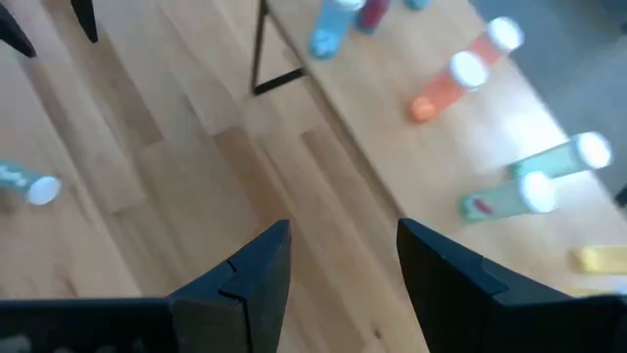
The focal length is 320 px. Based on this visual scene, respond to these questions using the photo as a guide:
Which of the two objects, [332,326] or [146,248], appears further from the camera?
[332,326]

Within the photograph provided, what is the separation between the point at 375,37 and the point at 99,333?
29.0cm

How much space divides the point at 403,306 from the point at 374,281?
1.75 inches

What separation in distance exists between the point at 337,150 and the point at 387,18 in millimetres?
163

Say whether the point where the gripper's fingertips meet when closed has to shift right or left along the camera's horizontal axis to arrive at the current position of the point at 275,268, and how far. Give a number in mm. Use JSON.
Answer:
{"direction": "left", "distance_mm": 21}

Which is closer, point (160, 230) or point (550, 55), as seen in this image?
point (160, 230)

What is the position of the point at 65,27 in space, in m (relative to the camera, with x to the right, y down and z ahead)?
(-0.285, -0.167, 0.352)

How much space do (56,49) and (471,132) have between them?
439 millimetres

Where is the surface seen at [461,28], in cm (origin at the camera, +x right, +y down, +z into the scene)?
(14.0, -14.6, 31.1)

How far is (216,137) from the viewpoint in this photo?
0.364 meters

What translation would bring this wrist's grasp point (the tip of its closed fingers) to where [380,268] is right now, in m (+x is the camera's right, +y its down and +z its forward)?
(0.061, 0.089, 0.265)

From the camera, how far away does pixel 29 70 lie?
13.00 inches

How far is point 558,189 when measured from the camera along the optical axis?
11.27 inches

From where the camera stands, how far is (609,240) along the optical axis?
0.928 ft

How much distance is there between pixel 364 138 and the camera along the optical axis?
244 mm

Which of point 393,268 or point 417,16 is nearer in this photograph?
point 417,16

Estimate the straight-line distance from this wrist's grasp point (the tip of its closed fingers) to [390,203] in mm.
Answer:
140

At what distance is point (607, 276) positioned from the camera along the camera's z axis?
269 millimetres

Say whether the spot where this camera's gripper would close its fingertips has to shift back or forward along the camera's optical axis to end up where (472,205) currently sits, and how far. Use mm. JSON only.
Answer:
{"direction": "forward", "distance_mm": 132}

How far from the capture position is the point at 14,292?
0.909 feet

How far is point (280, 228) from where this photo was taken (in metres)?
0.096

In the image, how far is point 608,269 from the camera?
0.820 ft

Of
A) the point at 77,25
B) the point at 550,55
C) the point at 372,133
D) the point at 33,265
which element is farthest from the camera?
the point at 550,55

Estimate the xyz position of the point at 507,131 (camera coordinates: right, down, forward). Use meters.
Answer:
(0.173, -0.042, 0.290)

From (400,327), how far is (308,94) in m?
0.303

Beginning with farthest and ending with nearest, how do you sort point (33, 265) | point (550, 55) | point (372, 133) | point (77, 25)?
point (550, 55)
point (77, 25)
point (33, 265)
point (372, 133)

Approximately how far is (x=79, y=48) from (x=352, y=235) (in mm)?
373
